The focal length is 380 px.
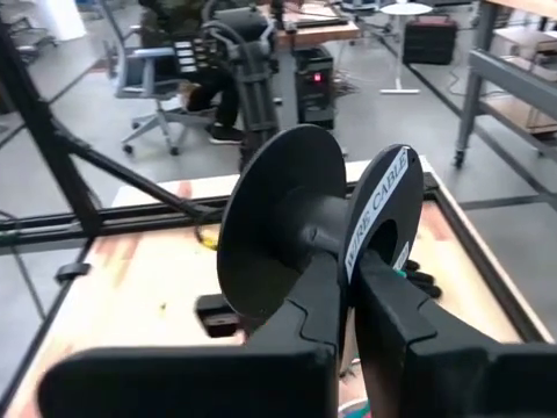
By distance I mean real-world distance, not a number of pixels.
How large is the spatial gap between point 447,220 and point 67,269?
760 millimetres

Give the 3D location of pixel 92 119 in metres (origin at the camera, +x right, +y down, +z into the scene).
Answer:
(-1.725, -0.838, 3.582)

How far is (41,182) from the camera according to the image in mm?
2699

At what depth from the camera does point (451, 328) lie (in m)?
0.061

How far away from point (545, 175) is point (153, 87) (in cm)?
258.7

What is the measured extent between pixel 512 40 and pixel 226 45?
6.414ft

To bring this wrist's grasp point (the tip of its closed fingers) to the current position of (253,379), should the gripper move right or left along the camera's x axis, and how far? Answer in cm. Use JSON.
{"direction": "left", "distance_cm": 2.0}

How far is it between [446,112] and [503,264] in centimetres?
190.0

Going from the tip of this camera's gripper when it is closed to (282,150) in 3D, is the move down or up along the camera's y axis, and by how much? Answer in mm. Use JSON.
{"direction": "up", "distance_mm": 38}

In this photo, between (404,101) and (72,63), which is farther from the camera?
(72,63)

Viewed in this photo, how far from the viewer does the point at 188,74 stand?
2.295 m

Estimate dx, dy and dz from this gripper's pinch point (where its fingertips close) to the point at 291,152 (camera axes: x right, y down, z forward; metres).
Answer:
(-0.013, -0.038, 0.023)

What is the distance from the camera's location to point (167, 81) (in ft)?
7.888

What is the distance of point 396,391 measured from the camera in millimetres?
65

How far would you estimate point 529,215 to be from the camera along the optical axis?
201.8 centimetres

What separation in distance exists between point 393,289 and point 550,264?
2093 mm

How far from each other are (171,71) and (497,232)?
2.130m

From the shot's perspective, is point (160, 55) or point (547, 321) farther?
point (160, 55)

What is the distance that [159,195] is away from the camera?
778mm

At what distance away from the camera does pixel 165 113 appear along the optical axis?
3223 mm

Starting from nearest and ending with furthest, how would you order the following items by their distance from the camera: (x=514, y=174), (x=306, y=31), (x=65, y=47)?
(x=306, y=31), (x=514, y=174), (x=65, y=47)

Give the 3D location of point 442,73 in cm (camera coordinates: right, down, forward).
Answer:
(183.6, -151.0, 404.1)

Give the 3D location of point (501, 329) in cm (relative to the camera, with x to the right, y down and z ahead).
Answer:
(33.8, 18.2, 54.2)

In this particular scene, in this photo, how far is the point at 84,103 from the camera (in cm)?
392.8

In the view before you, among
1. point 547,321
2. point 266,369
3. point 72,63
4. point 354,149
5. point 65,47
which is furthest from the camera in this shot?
point 65,47

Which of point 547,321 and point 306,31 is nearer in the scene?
point 547,321

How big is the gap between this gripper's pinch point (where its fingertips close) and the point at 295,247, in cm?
1.9
